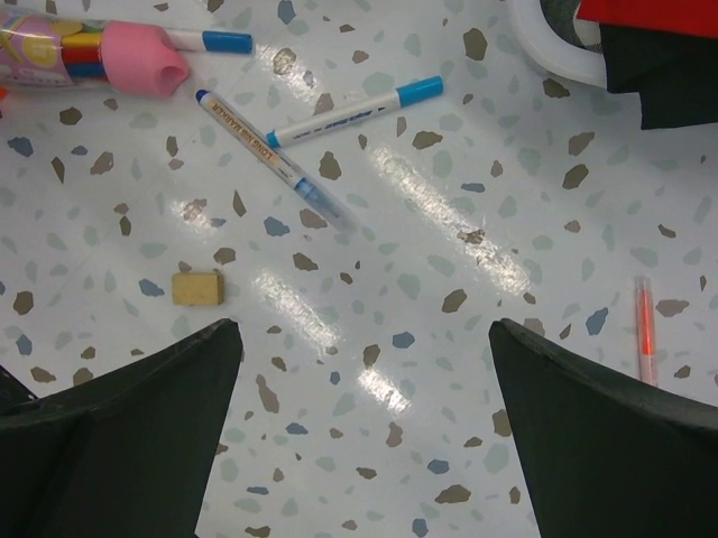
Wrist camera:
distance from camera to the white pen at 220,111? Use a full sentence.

Measured from the camera, the white pen at 220,111 is 29.4 cm away.

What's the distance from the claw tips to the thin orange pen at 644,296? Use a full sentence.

From the fingertips, the distance to the thin orange pen at 644,296 comes to 24.9 cm.

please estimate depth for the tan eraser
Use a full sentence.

The tan eraser is at a depth of 30.7 cm.

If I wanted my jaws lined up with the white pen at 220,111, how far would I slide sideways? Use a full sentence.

The side offset from the fingertips to the white pen at 220,111 works out to 9.8 cm left.

